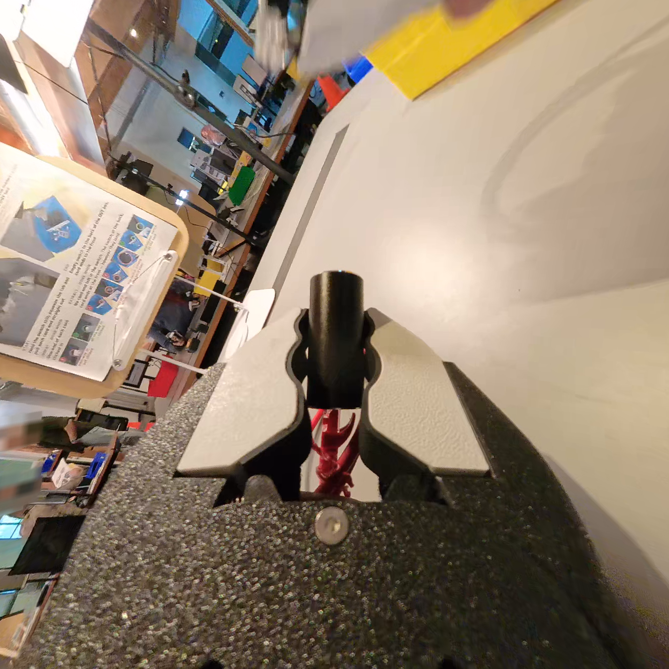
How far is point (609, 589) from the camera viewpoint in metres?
0.099

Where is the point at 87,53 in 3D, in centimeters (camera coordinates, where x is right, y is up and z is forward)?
(-349.3, 396.5, 396.5)

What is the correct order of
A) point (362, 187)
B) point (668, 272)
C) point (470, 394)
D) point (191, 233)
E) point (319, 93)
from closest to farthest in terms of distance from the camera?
point (470, 394) → point (668, 272) → point (362, 187) → point (191, 233) → point (319, 93)

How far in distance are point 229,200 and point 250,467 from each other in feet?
7.373

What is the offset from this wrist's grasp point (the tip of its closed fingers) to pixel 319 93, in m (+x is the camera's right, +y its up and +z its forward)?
(-0.235, 3.815, 4.312)

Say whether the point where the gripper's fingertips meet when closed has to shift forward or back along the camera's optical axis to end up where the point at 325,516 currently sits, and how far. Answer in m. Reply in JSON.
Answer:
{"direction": "back", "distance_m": 0.092}

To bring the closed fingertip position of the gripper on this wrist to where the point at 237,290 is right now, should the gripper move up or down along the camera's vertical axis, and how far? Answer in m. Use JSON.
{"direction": "up", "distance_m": 0.255}

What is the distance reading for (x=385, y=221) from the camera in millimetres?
303

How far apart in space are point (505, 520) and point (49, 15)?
0.814 m

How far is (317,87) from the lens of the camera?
176.63 inches

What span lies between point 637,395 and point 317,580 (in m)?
0.144

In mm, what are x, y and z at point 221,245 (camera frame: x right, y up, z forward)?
(-813, 640, 2024)

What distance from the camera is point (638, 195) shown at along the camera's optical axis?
138mm

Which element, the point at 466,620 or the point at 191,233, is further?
the point at 191,233

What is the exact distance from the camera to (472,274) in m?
0.194

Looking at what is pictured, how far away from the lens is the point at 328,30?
94 mm

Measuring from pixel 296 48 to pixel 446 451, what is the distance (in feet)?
0.484

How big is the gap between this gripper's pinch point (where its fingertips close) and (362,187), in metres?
0.299

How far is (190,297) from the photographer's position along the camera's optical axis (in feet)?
6.524

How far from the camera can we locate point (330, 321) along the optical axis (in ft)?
0.340

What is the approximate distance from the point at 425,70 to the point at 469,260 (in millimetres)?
266

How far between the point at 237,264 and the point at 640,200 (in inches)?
66.26

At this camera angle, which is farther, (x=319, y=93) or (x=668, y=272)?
(x=319, y=93)

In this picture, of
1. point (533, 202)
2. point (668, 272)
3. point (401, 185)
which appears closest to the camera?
point (668, 272)

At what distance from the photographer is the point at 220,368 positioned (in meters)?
0.091

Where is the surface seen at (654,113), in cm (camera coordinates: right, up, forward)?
(16.6, 11.5, 14.6)
